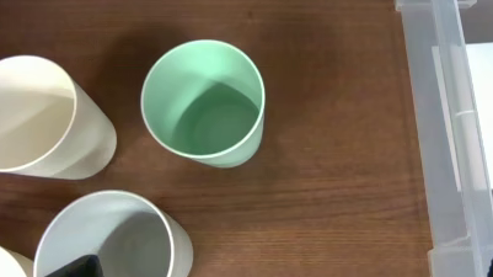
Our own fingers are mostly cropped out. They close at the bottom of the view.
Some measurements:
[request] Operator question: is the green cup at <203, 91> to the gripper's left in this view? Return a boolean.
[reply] True
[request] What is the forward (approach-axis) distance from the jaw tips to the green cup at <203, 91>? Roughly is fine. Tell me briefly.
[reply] 223 millimeters ahead.
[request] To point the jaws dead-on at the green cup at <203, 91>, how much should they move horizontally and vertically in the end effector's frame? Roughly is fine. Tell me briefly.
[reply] You'd move 76 millimeters left and 35 millimeters down.
